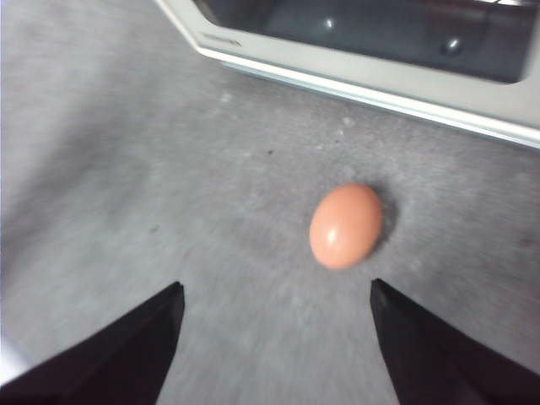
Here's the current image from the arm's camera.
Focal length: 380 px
the egg at [345, 224] width (real): 4 centimetres.
camera depth of the egg at [345, 224]: 24 centimetres.
